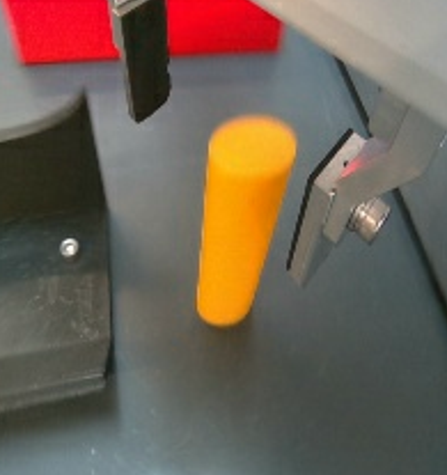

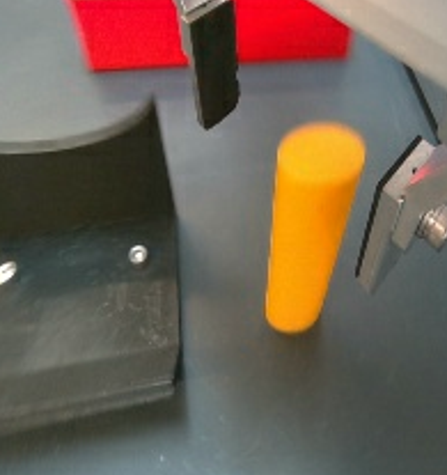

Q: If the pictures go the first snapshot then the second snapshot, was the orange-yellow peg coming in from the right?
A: no
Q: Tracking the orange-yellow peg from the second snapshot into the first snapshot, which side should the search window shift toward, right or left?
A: left
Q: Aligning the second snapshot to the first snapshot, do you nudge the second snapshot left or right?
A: left
